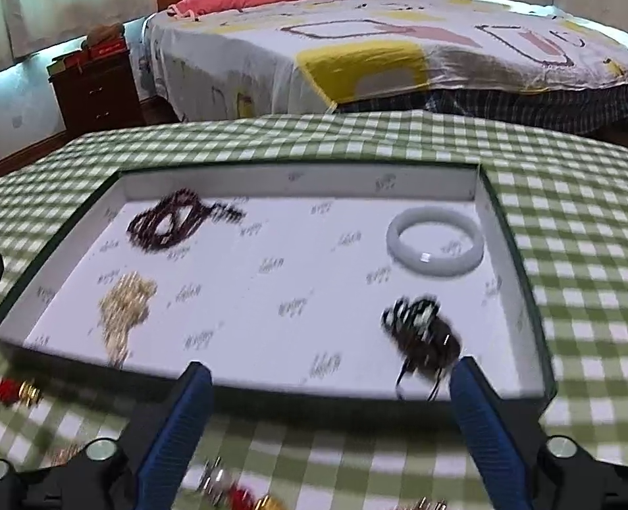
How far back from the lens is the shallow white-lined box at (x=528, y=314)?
approx. 184mm
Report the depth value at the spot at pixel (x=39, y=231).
approx. 351mm
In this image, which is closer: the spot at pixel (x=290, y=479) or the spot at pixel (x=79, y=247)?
the spot at pixel (x=290, y=479)
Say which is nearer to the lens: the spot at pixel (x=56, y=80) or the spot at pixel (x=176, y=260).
the spot at pixel (x=176, y=260)
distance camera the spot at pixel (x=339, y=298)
approx. 244mm
